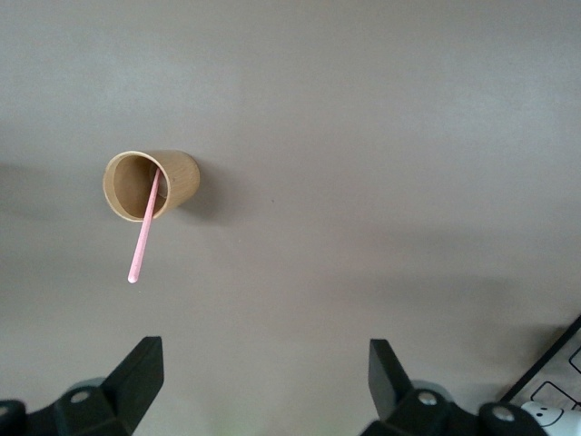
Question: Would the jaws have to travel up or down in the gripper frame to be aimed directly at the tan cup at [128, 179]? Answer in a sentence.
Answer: To aim directly at the tan cup at [128, 179], the end effector must shift, in its own frame, up.

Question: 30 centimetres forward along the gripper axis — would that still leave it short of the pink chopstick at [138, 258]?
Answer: no

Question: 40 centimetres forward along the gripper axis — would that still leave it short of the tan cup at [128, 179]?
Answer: no

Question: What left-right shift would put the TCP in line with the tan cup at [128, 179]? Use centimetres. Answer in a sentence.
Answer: The left-right offset of the tan cup at [128, 179] with respect to the end effector is 20 centimetres left.

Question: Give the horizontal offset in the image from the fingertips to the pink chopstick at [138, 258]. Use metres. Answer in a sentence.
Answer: I need to move sideways to line up with the pink chopstick at [138, 258], and the move is 0.15 metres left.

